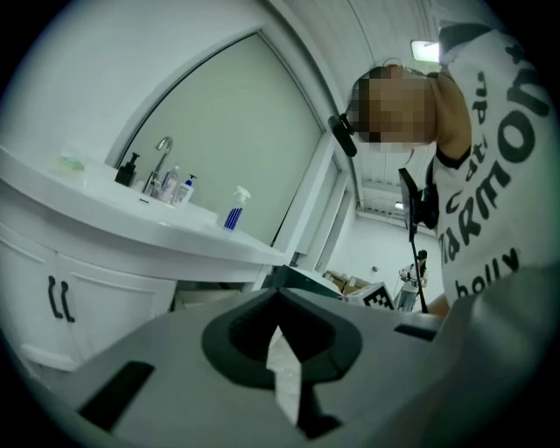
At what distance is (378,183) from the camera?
256.4 centimetres

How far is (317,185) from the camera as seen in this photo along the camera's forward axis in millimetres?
1588

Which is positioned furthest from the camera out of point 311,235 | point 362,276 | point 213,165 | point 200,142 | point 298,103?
point 362,276

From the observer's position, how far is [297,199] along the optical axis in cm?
158.2

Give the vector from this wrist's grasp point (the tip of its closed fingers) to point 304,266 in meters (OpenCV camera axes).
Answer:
(0.445, 0.679, 2.176)

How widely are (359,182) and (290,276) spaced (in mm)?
2826

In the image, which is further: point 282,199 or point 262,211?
point 282,199

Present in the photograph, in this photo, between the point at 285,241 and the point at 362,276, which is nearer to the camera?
the point at 285,241

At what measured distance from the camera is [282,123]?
44.63 inches

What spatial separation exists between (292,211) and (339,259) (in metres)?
3.033

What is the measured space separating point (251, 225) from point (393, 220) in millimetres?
3945

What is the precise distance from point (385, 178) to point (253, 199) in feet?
9.558

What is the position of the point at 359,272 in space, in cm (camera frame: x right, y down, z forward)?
(238.4, 139.6, 345.8)

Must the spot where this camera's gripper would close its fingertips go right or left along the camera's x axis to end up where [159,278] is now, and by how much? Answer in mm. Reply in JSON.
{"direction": "left", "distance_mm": 284}

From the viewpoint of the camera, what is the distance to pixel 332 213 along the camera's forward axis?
2.317 m

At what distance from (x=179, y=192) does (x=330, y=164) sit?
227.0 centimetres

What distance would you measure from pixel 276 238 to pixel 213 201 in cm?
88.8

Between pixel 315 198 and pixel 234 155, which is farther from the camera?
pixel 315 198

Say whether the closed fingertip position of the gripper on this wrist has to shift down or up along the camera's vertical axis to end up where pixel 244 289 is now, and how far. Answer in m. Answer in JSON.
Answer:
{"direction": "down", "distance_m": 0.208}

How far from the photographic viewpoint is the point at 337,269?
149.05 inches

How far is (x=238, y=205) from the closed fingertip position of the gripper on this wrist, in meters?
0.630

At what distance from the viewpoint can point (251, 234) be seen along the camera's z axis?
1.291 meters

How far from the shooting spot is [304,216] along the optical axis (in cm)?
154.6

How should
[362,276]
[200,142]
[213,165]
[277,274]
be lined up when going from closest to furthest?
[200,142] → [213,165] → [277,274] → [362,276]

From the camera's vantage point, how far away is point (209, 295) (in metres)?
0.386

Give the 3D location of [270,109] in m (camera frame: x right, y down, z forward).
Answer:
(-0.072, -1.065, 0.987)

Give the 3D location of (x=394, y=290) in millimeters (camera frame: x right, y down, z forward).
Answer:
(3251, 1821, 2811)
